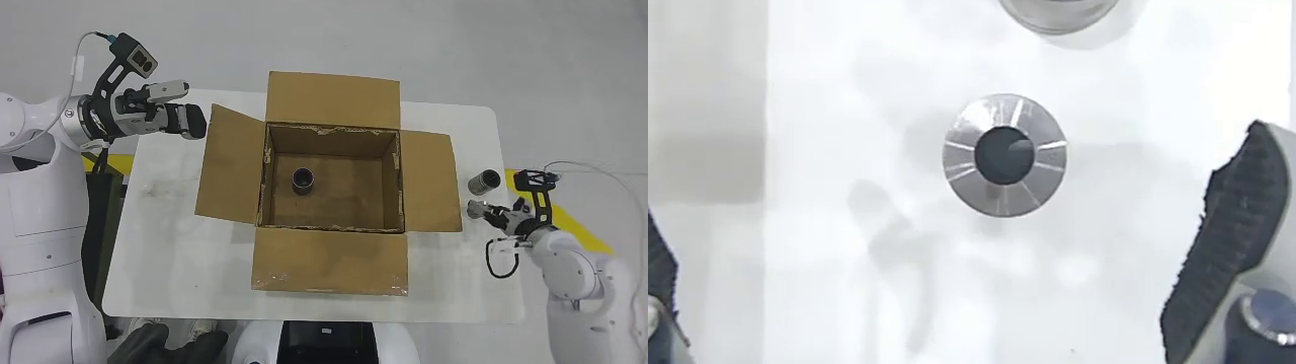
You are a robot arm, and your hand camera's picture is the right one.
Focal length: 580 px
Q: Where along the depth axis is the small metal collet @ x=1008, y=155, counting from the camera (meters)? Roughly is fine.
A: about 0.18 m
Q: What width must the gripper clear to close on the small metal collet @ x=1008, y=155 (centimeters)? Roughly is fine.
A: about 4 cm
